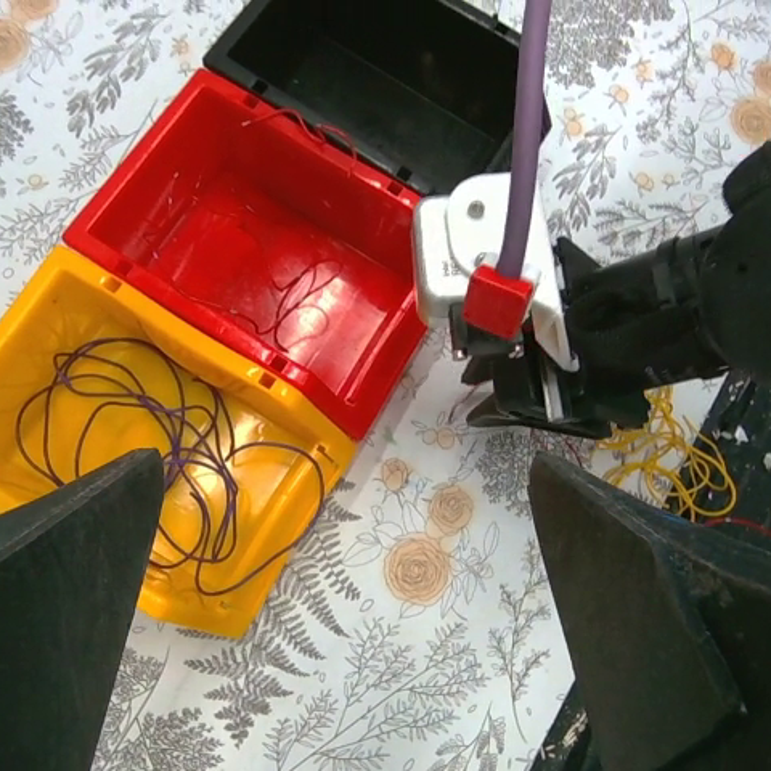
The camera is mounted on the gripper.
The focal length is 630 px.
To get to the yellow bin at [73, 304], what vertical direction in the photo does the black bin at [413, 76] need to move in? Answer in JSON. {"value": "down"}
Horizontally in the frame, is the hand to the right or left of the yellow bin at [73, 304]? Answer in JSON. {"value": "right"}
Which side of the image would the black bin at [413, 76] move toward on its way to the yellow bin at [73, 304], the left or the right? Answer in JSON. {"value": "left"}
